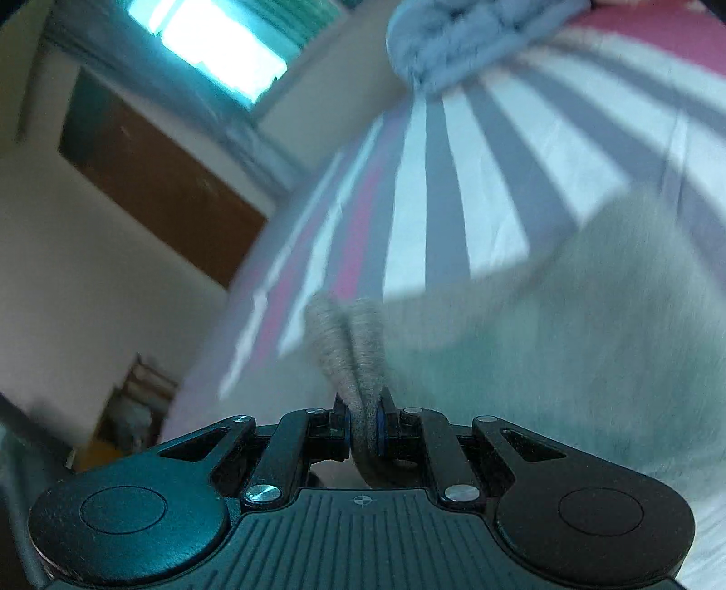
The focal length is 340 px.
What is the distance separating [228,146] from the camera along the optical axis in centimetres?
150.1

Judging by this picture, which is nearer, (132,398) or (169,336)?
(132,398)

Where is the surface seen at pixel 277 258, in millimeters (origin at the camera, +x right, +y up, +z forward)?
(-232, 133, 811)

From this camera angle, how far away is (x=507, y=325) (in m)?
0.207

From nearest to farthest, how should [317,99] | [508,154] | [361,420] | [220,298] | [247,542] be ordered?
1. [247,542]
2. [361,420]
3. [508,154]
4. [317,99]
5. [220,298]

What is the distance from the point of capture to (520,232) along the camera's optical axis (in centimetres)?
25.0

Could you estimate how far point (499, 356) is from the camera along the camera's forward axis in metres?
0.198

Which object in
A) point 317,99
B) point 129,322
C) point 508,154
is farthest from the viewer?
point 129,322

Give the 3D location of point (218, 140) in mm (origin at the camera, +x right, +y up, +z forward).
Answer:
(-801, 900, 1482)

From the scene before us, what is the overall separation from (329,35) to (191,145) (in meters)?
1.006

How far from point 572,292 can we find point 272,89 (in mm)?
1743

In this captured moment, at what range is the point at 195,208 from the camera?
1.924m

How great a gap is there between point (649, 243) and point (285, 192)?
1.722 metres

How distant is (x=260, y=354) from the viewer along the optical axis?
512 millimetres

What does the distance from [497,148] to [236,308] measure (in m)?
0.706

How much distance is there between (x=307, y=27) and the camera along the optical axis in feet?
3.935

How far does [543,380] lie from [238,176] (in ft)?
6.521

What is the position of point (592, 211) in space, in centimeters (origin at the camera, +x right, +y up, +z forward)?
(16.4, 7.4, 20.3)

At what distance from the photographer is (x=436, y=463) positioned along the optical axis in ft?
0.219

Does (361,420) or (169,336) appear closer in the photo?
(361,420)

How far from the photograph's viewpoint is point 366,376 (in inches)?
5.18

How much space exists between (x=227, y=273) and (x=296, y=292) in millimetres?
2043

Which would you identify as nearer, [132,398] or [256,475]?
[256,475]
